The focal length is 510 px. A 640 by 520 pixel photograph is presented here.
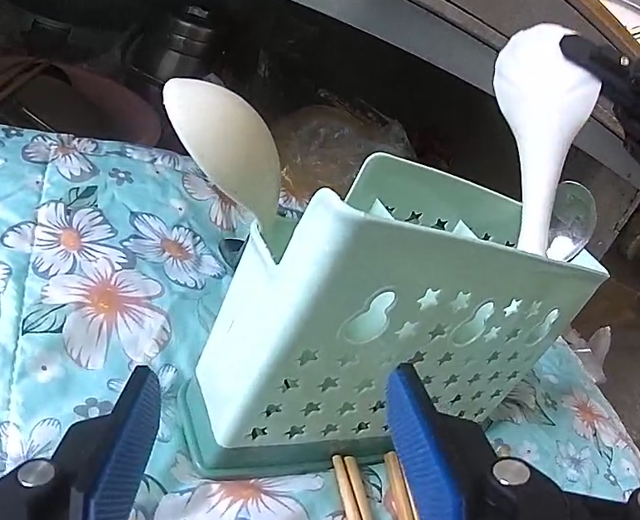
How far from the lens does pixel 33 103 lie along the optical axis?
17.73 inches

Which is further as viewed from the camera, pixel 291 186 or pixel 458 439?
pixel 291 186

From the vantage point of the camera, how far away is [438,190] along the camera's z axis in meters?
0.243

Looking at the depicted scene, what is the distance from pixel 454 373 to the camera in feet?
0.784

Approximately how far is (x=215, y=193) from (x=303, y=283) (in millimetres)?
231

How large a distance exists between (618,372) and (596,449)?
6.474ft

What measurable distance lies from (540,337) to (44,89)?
526mm

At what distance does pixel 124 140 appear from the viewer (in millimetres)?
518

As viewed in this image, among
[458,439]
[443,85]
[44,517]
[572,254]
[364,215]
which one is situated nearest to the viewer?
[44,517]

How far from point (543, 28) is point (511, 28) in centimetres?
9.4

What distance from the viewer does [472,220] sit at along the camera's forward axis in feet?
0.868

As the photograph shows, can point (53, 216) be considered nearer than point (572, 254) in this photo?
No

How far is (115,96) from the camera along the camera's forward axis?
579mm

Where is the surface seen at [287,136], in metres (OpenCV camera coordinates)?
(-0.037, -0.145, 0.587)

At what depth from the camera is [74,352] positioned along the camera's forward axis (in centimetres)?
21.4

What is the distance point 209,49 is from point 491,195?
58.7cm

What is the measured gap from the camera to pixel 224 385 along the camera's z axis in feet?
0.669

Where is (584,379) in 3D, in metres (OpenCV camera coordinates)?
(0.252, 0.113, 0.428)

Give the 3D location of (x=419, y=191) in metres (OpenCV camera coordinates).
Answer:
(0.048, -0.032, 0.238)

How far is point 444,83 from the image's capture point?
0.832 m

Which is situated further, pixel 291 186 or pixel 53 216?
pixel 291 186

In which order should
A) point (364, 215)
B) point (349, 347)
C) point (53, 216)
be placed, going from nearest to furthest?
point (364, 215) < point (349, 347) < point (53, 216)
